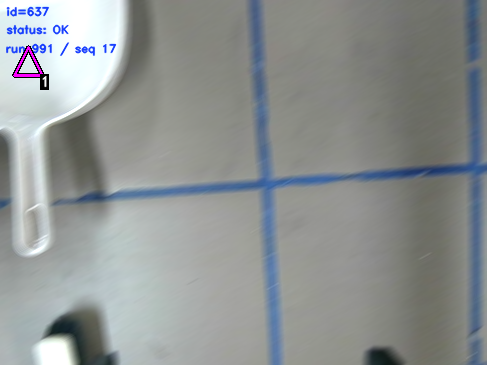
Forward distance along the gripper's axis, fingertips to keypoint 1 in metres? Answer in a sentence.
Along the tool axis, keypoint 1 sits beyond the tool tip by 0.324 m.
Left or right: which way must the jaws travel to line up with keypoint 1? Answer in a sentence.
From the hand's current position, keypoint 1 is to the left.
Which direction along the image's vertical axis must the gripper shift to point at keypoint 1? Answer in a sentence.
In the gripper's camera frame, the direction toward keypoint 1 is up.
